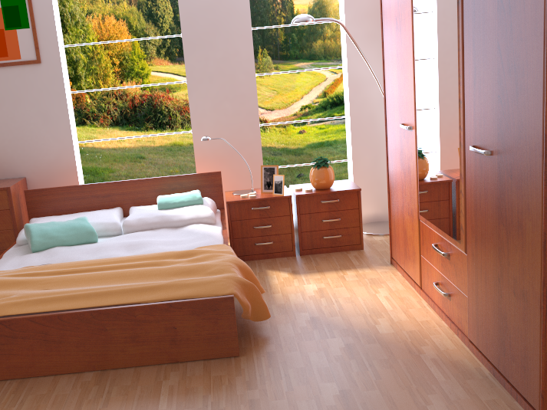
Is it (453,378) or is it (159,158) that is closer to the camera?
(453,378)

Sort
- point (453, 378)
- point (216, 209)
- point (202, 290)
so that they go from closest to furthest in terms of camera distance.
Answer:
point (453, 378) < point (202, 290) < point (216, 209)

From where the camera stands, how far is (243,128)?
513cm

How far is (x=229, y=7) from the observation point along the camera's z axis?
494cm

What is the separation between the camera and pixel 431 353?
3.01 meters

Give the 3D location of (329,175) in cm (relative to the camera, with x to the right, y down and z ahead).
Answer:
(37, -20, 459)

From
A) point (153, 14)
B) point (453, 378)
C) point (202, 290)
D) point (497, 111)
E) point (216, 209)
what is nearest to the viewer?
point (497, 111)

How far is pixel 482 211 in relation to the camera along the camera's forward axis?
274 cm

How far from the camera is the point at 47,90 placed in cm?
494

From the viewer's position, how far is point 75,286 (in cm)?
329

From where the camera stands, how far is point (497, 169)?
2.55 meters

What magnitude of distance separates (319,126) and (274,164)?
62cm

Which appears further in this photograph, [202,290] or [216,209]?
[216,209]

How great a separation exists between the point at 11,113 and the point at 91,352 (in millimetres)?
2576

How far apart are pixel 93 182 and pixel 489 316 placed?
5186mm

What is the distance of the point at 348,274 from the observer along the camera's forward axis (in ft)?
13.7

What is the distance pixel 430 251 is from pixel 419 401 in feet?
3.45

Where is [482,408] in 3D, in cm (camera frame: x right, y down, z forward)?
(77, 75, 253)

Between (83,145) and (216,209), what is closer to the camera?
(216,209)

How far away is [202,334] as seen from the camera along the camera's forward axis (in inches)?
121

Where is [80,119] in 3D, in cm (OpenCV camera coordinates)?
(-199, -88, 695)

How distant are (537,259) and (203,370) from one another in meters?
1.49

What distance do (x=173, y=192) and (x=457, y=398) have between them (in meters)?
2.84
